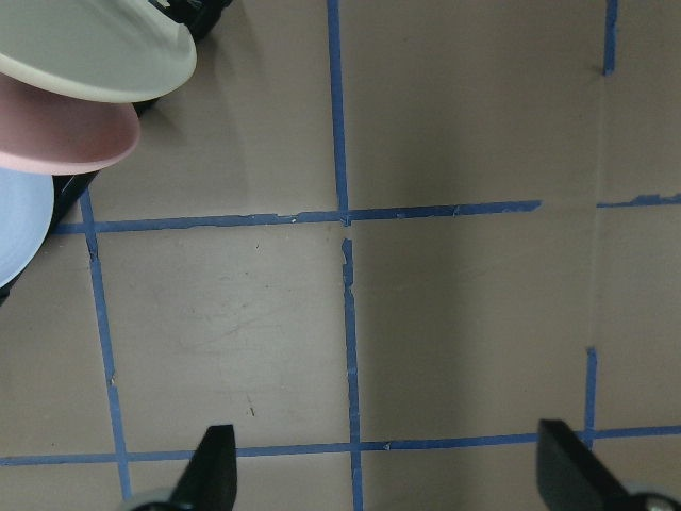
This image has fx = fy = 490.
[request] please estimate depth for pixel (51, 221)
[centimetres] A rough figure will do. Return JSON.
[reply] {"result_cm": 46}
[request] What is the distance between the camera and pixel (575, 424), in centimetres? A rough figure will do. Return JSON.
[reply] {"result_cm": 51}
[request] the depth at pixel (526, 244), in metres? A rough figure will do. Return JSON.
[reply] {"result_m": 0.47}
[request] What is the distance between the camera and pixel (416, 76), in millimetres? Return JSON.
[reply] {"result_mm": 443}
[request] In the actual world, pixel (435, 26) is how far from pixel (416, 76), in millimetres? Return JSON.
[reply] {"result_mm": 45}
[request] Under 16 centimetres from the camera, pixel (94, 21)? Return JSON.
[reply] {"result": false}
